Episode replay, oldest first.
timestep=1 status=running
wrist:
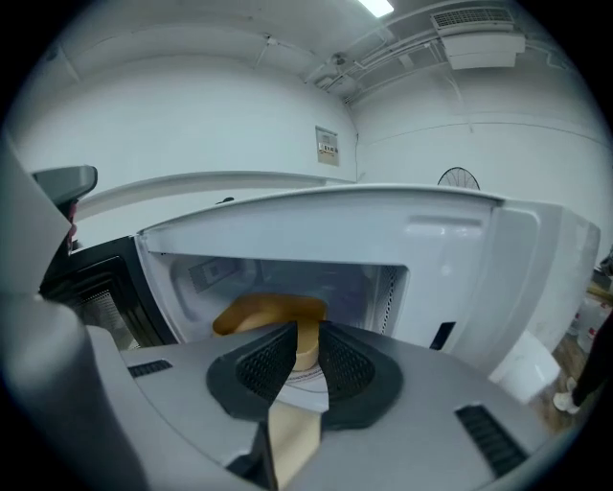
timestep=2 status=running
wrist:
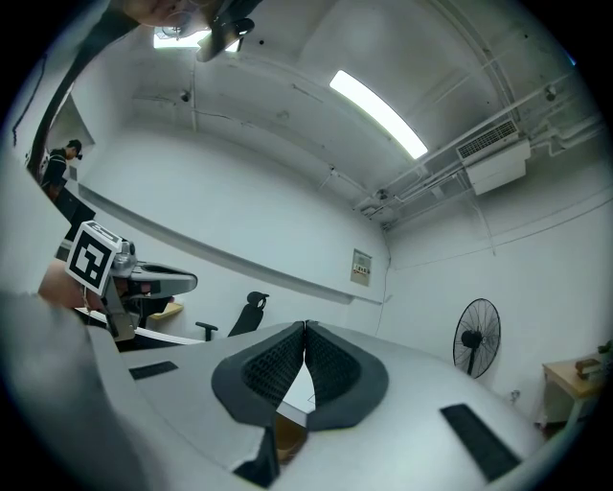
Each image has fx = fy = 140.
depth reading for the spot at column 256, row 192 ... 1.87 meters
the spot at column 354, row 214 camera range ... 2.63 meters
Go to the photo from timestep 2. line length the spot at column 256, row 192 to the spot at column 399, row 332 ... 3.13 meters
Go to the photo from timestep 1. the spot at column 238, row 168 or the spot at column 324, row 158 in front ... the spot at column 238, row 168
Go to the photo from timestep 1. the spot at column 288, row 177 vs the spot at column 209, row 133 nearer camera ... the spot at column 209, row 133
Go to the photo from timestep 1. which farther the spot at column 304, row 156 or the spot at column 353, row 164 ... the spot at column 353, row 164
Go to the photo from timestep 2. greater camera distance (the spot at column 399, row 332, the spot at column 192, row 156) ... the spot at column 399, row 332
